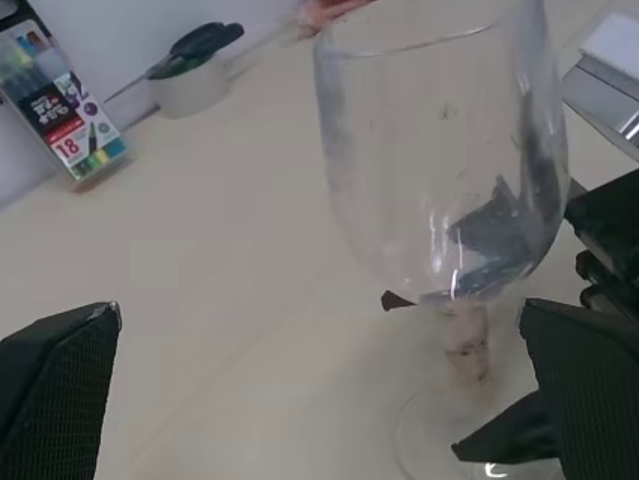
Could you estimate how far the spot at (6, 379) is from the camera? Roughly is fine. Reply in plain English. Depth: 7 cm.
How far back from the lens is the spot at (87, 63)? Roughly is fine. Reply in plain English. About 63 cm from the camera.
I want to know how far the spot at (572, 479) is from the camera. Roughly is fine. Reply in plain English. Roughly 9 cm from the viewpoint.
How much more depth does the spot at (384, 404) have than the spot at (569, 342)? Roughly is fine. Reply in plain English. My estimate is 18 cm.
